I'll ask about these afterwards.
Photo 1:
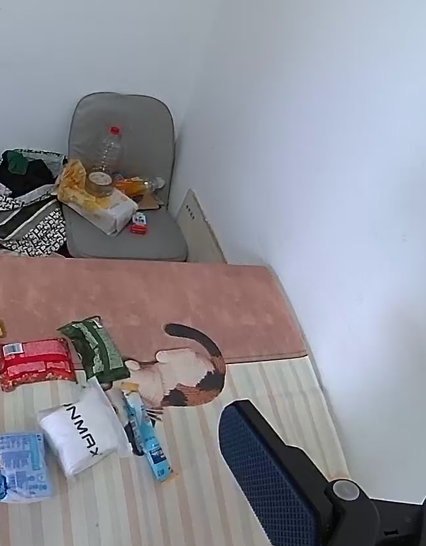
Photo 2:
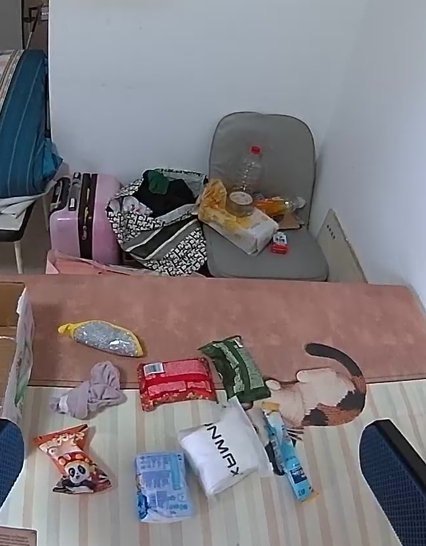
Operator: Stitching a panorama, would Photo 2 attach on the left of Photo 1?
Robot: yes
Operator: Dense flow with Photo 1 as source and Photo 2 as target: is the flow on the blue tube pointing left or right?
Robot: right
